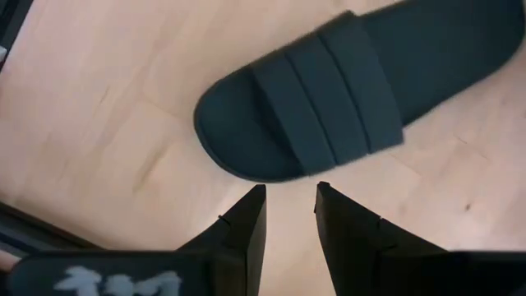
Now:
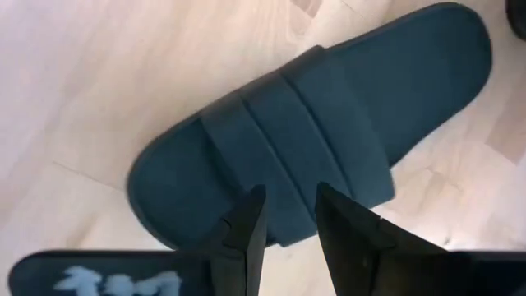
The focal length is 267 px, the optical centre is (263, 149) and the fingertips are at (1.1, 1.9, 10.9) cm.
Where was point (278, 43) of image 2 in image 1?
[318, 8]
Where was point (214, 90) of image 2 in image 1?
[263, 46]
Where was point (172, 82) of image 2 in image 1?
[231, 39]
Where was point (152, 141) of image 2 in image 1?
[213, 84]
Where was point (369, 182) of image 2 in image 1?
[382, 131]
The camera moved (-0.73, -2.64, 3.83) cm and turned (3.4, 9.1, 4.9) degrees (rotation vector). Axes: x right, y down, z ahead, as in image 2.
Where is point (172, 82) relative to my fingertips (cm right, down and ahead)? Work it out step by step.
Match in image 1: (231, 39)
Lens distortion: small
With the camera's turn undone = (231, 39) rotated by (-3.4, -9.1, -4.9) degrees = (179, 59)
Shift in y = 59 - 82 = -23 px
Pixels from centre = 59 - 149 = -90 px
Depth = (focal length * move down - pixels from centre * move ahead) / shift = (267 * (-2.64) - (-90) * 3.83) / (-23) = (-704.88 - (-344.7)) / (-23) = -360.18 / (-23) = 15.7 cm
Right of the camera = (x - centre x) * depth / focal length = (172 - 263) * 15.7 / 267 = -5.4 cm
Down from the camera = (y - centre y) * depth / focal length = (82 - 149) * 15.7 / 267 = -3.9 cm
Offset = (right, down, depth) - fingertips = (-5.4, -3.9, 15.7) - (1.1, 1.9, 10.9) = (-6.5, -5.8, 4.8) cm
Between the fingers? no
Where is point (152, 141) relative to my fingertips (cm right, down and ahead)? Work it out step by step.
Match in image 1: (213, 84)
Lens distortion: small
With the camera's turn undone = (213, 84) rotated by (-3.4, -9.1, -4.9) degrees = (163, 105)
Shift in y = 105 - 141 = -36 px
Pixels from centre = 105 - 149 = -44 px
Depth = (focal length * move down - pixels from centre * move ahead) / shift = (267 * (-2.64) - (-44) * 3.83) / (-36) = (-704.88 - (-168.52)) / (-36) = -536.36 / (-36) = 14.9 cm
Right of the camera = (x - centre x) * depth / focal length = (152 - 263) * 14.9 / 267 = -6.2 cm
Down from the camera = (y - centre y) * depth / focal length = (141 - 149) * 14.9 / 267 = -0.4 cm
Offset = (right, down, depth) - fingertips = (-6.2, -0.4, 14.9) - (1.1, 1.9, 10.9) = (-7.3, -2.3, 4.0) cm
Between the fingers? no
